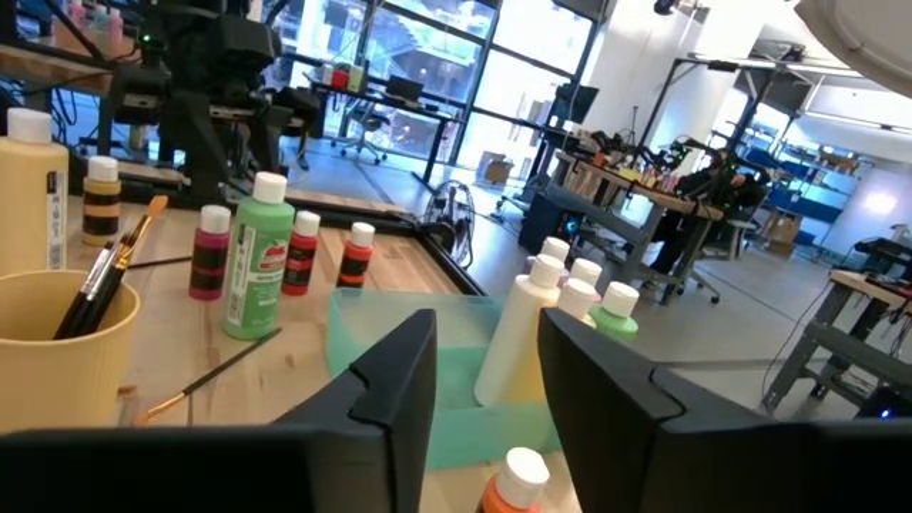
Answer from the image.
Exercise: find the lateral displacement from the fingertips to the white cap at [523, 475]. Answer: Right by 2.9 centimeters
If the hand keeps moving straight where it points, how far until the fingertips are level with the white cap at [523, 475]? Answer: 10.4 centimeters
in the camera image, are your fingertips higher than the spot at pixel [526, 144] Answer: No
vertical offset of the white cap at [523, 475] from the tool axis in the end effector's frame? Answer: Down by 15.4 centimeters
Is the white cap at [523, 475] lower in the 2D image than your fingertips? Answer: Yes
